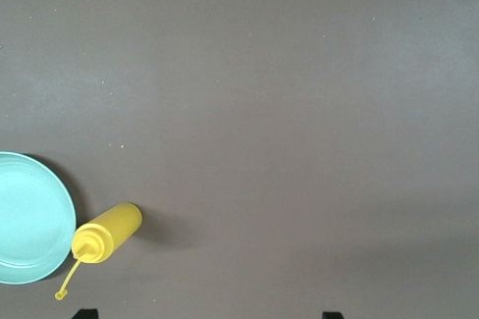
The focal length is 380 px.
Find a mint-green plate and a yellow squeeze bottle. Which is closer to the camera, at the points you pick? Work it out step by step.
Mint-green plate: at (8, 210), depth ≈ 56.8 cm
Yellow squeeze bottle: at (97, 239), depth ≈ 42.2 cm
Compare the depths: 42.2 < 56.8
Closer to the camera: yellow squeeze bottle
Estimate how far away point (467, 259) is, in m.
0.561
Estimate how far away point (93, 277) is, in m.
0.584
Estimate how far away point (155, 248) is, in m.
0.574
